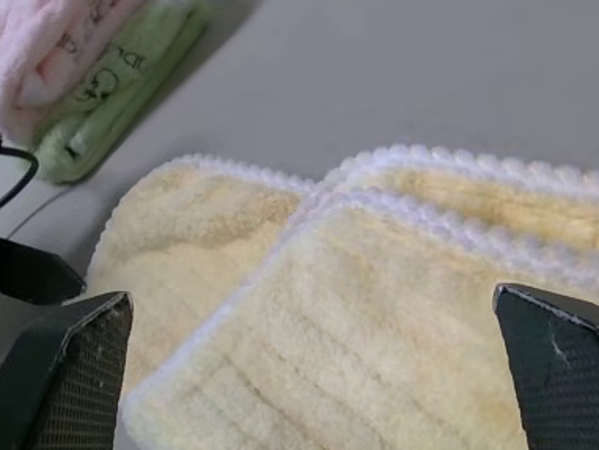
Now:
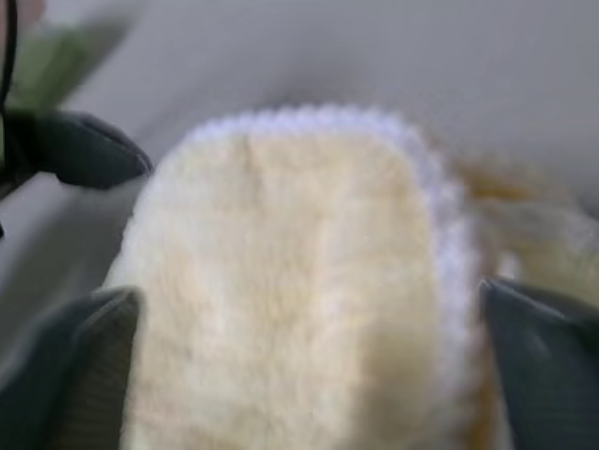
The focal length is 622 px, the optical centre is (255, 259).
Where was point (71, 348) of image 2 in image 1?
on the gripper
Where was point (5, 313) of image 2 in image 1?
hidden
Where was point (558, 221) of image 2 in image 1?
moved
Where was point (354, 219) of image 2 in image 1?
moved
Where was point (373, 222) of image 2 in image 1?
moved
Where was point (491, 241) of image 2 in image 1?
moved
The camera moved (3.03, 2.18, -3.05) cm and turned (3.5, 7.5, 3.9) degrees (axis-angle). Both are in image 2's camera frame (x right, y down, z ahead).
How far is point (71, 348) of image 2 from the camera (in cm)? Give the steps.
In image 1: it moves with the camera, so can't triangulate
Estimated depth ≈ 7.6 cm
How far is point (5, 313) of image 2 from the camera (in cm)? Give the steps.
In image 1: hidden, so can't triangulate
Estimated depth ≈ 30.2 cm
